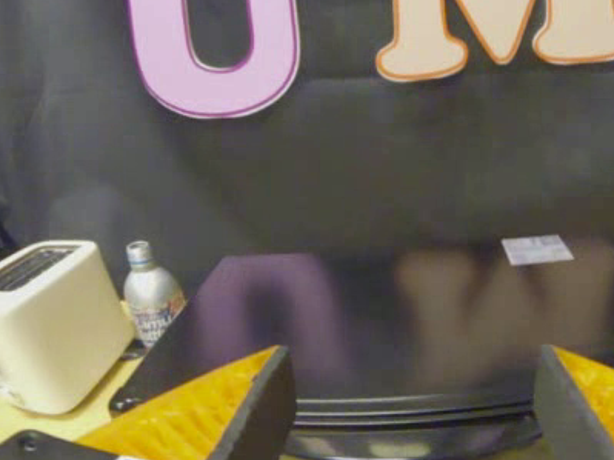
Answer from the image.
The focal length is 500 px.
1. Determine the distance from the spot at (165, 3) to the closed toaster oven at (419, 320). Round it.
60 centimetres
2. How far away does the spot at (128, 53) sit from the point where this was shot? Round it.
67 centimetres
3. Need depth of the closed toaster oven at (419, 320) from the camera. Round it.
29 centimetres
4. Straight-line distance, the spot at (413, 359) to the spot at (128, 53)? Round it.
64 centimetres
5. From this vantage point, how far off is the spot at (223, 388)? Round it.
13 centimetres
